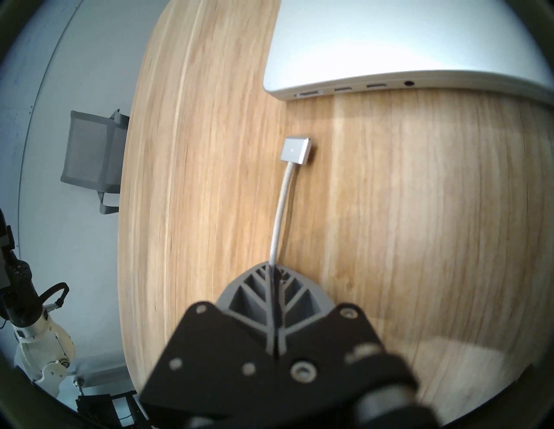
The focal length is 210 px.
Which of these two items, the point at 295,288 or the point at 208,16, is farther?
the point at 208,16

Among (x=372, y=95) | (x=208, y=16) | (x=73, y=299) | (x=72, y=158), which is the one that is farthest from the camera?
(x=73, y=299)

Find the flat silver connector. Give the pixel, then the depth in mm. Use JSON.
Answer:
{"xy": [297, 149], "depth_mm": 104}

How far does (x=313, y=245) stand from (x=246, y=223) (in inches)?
2.03

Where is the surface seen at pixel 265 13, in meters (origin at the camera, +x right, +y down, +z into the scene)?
(-0.007, -0.152, 0.140)

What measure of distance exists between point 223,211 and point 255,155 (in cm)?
5.0

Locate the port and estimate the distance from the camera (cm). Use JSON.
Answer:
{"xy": [308, 93], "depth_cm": 10.1}

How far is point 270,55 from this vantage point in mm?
108

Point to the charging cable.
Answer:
[279,209]

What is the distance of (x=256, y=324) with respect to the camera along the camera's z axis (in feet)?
0.232

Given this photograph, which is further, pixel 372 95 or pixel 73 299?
pixel 73 299

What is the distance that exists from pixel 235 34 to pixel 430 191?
196 millimetres

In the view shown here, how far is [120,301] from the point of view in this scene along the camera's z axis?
1.386ft

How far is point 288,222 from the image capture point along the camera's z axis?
0.379 ft

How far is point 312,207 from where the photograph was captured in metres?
0.106

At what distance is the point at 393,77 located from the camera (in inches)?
2.73

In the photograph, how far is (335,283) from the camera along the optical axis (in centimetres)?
9.5

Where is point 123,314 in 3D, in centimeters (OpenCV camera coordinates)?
(-33.0, 22.9, 40.4)

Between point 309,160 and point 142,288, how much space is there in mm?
318

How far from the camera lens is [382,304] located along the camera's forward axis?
8.1 centimetres
